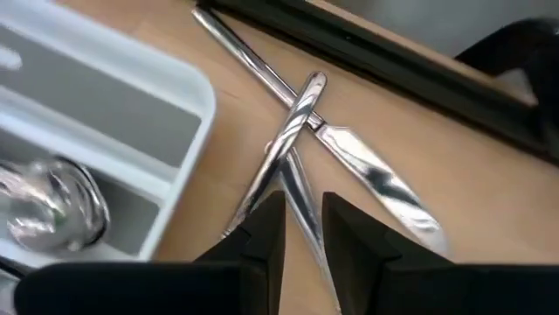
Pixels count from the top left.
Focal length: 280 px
How far left/right must the TCP travel to sit in line with the slim silver utensil seen at <355, 156>, in mm?
Answer:
right: 38
How far forward along the tool axis does the slim silver utensil seen at <355, 156> sit relative to the gripper's fingertips, in mm? Leave out the unit.
Answer:
74
